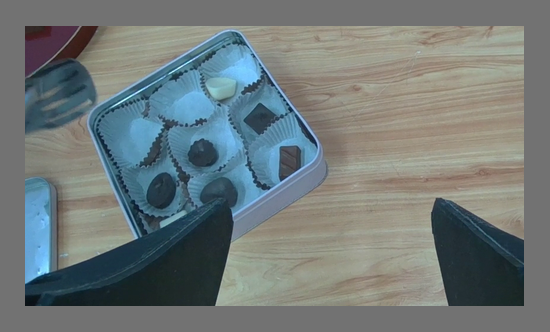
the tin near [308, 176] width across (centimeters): 19.1
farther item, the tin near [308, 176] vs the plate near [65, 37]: plate
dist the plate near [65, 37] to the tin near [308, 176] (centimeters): 39.4
